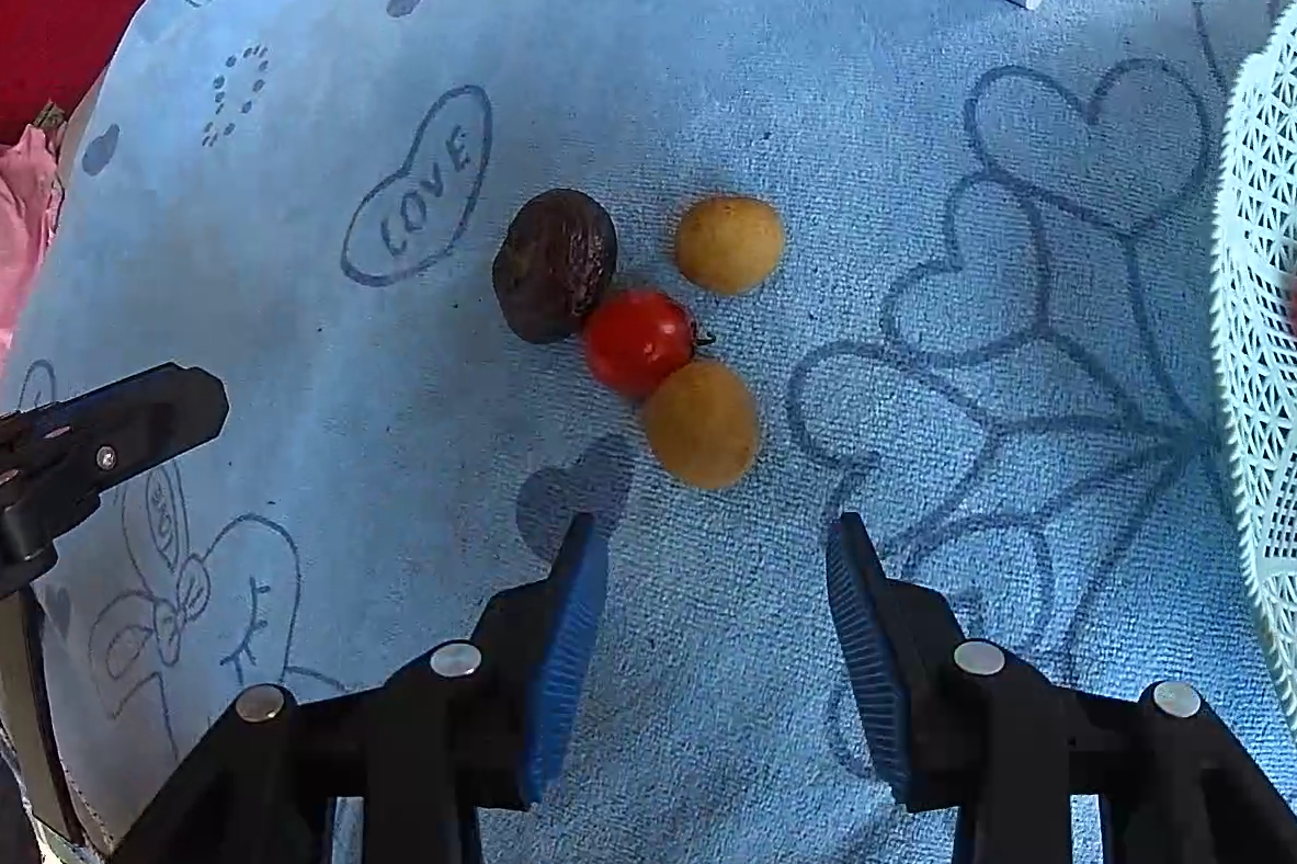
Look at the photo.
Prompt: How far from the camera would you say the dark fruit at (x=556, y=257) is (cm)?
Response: 16.9 cm.

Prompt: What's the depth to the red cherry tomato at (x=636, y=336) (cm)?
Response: 15.7 cm.

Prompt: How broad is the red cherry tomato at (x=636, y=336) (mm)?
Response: 27 mm.

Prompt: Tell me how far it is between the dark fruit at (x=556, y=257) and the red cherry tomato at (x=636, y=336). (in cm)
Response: 3.3 cm.

